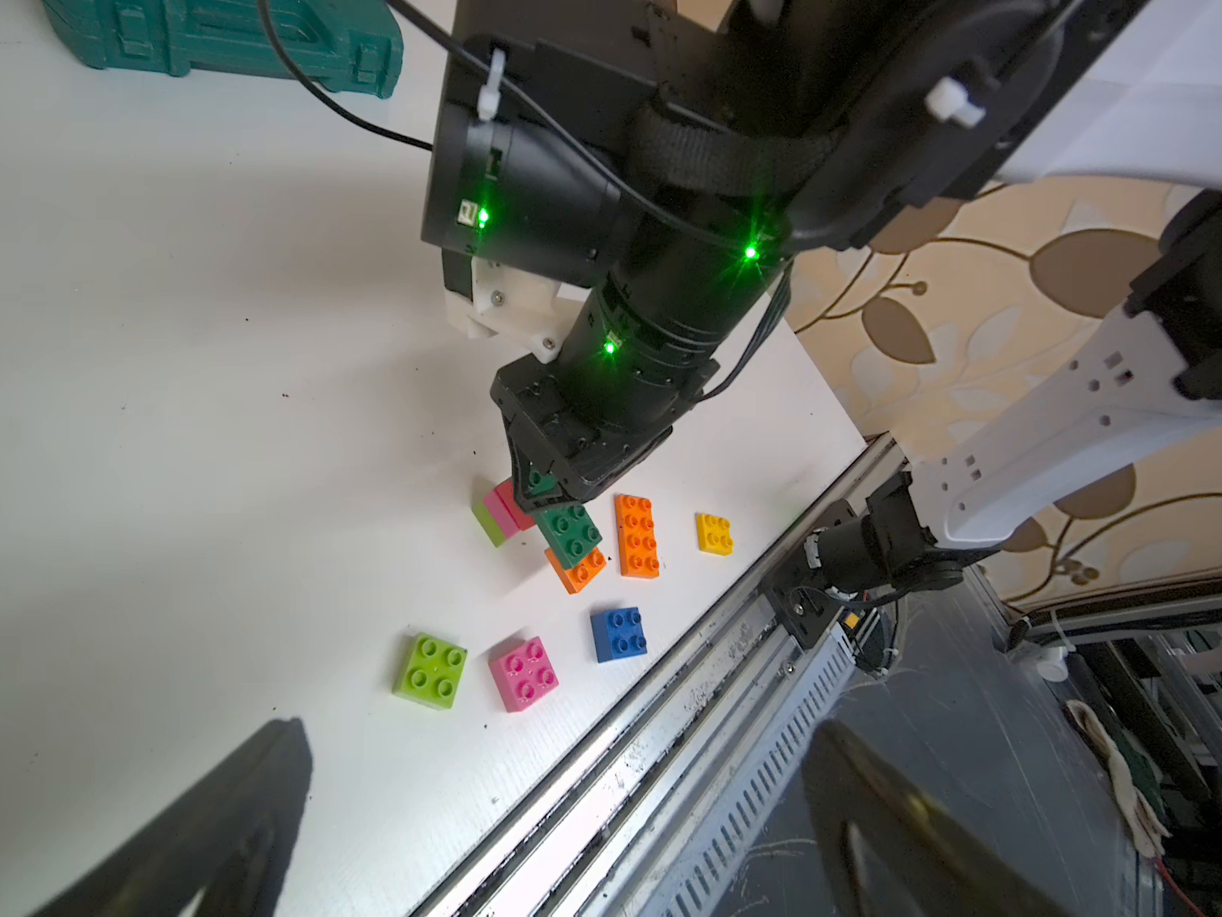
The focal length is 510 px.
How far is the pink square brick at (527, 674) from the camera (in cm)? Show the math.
Real size ≈ 3.5 cm
Opposite edges: (498, 687), (551, 664)
Apparent size = √((551 - 498)² + (687 - 664)²) = 58 px
Distance from the camera = focal length × real size / apparent size = 510 × 3.5 / 58 = 30.8 cm
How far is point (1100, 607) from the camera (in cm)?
60.3
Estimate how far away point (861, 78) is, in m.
0.124
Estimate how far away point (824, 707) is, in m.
0.449
